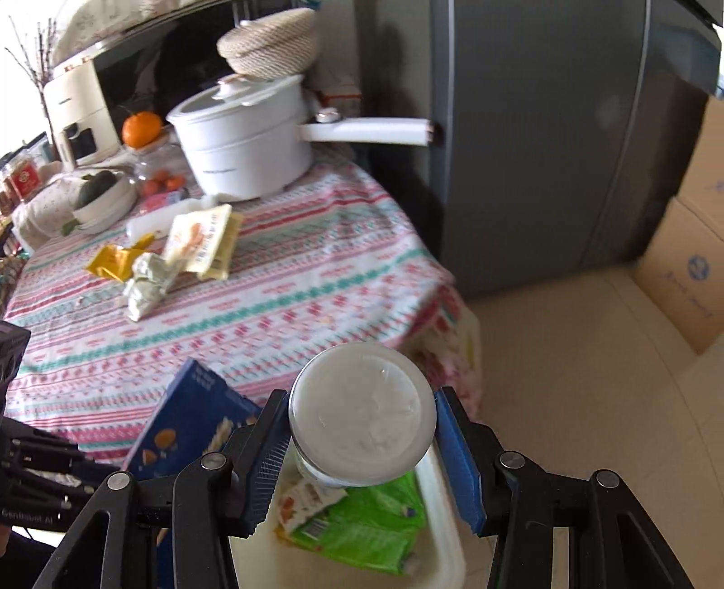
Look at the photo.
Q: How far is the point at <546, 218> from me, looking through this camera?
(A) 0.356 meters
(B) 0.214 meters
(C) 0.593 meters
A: (C) 0.593 meters
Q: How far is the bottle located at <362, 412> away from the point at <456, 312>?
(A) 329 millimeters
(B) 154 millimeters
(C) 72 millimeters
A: (A) 329 millimeters
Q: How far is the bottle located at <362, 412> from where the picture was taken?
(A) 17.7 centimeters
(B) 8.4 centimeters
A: (B) 8.4 centimeters
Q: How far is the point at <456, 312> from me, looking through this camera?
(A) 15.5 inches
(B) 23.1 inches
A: (A) 15.5 inches
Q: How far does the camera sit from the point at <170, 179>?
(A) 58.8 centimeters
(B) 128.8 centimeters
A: (A) 58.8 centimeters
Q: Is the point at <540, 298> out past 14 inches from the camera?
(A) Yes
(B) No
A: (A) Yes
